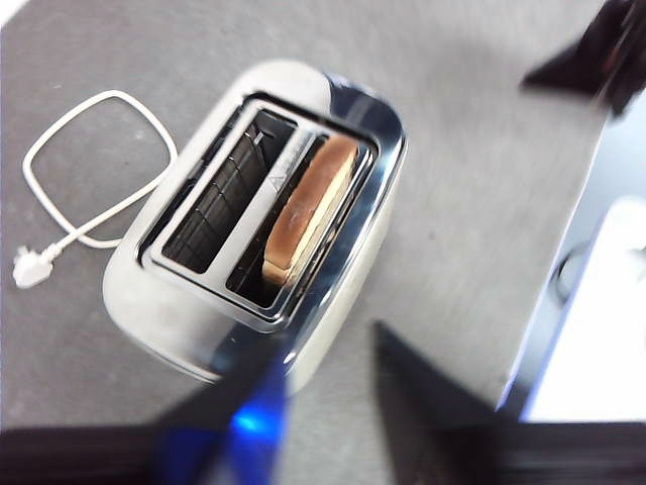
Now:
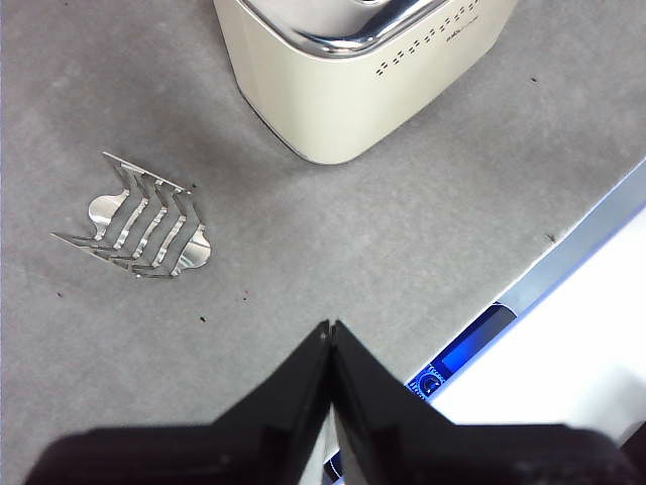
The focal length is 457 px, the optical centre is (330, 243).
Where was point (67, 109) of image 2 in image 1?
hidden
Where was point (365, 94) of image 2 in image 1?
[299, 369]
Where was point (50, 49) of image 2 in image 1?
out of view
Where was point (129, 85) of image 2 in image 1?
[83, 384]
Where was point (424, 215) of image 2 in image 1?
hidden
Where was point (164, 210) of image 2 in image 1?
out of view
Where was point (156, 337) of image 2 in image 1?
out of view
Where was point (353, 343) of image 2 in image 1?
on the gripper
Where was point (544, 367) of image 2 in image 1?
out of view
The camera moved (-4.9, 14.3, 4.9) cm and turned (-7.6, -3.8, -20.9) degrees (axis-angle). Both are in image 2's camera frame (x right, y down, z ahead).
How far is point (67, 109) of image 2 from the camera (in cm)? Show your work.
Same point in image 1: hidden, so can't triangulate
Estimated depth ≈ 44.5 cm
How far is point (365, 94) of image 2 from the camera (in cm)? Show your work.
Same point in image 1: (299, 369)
Lens distortion: small
Corrected for the turn = (299, 369) rotated by (7.6, 3.8, 20.9) degrees = (298, 293)
Shift in y = 293 - 94 = 199 px
Pixels from centre = 293 - 243 = 50 px
Depth = (focal length · move down - pixels from centre · move ahead) / shift = (457 · 14.3 - 50 · 4.9) / 199 = (6535.1 - 245) / 199 = 6290.1 / 199 = 31.6 cm
